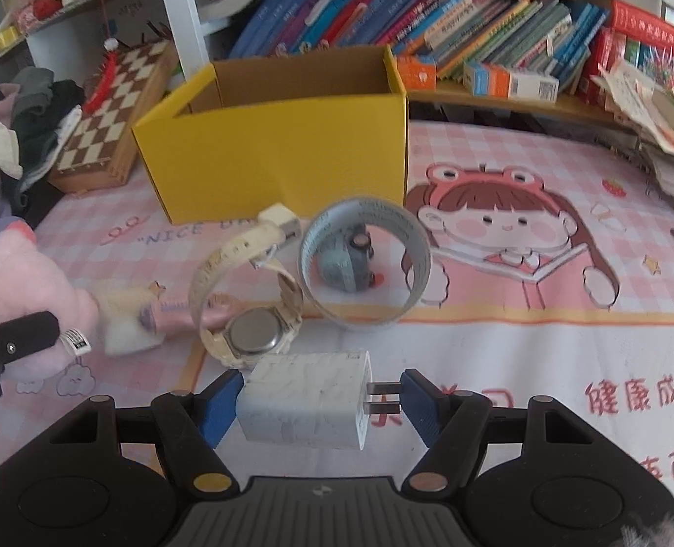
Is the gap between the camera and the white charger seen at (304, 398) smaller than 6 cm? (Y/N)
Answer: N
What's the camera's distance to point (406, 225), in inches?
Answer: Estimated at 9.2 in.
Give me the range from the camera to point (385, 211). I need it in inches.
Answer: About 9.2 in.
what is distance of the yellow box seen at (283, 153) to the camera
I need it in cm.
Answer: Depth: 29.2 cm.
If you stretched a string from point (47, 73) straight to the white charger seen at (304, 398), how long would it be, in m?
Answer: Estimated: 0.758 m.
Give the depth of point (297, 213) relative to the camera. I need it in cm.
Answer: The depth is 34.0 cm.
